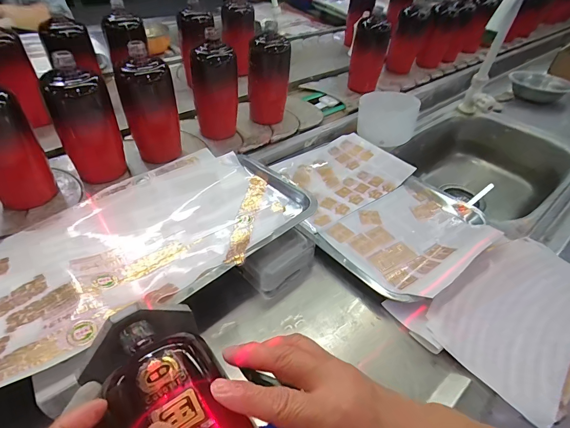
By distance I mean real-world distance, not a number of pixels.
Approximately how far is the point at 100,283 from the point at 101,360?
0.430ft

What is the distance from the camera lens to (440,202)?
584mm

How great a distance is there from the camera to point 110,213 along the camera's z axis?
44.3 cm

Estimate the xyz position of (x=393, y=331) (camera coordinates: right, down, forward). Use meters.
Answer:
(0.131, 0.141, 0.397)

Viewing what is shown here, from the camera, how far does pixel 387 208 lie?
0.577 metres

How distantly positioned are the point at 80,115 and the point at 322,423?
495 mm

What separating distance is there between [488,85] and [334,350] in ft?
3.941

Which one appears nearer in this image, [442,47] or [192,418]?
[192,418]

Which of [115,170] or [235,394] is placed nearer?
[235,394]

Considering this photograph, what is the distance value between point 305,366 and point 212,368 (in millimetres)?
77

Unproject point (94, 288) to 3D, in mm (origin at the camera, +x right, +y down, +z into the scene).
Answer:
(-205, 80, 356)

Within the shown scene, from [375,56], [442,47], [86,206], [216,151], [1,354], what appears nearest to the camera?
[1,354]

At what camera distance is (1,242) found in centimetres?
40.3

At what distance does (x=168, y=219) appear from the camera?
17.95 inches

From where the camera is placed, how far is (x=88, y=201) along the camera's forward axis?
0.459 metres

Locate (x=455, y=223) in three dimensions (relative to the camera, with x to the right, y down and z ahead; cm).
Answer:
(28.5, 1.6, 55.2)

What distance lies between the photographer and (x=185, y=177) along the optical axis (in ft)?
1.676

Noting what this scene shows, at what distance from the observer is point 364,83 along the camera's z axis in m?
0.876

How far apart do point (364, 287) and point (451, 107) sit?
28.84 inches

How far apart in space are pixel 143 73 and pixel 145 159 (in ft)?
0.492

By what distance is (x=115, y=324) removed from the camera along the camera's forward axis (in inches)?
10.13

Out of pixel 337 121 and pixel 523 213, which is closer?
pixel 337 121

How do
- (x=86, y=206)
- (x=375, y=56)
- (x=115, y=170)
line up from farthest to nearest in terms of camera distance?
(x=375, y=56)
(x=115, y=170)
(x=86, y=206)
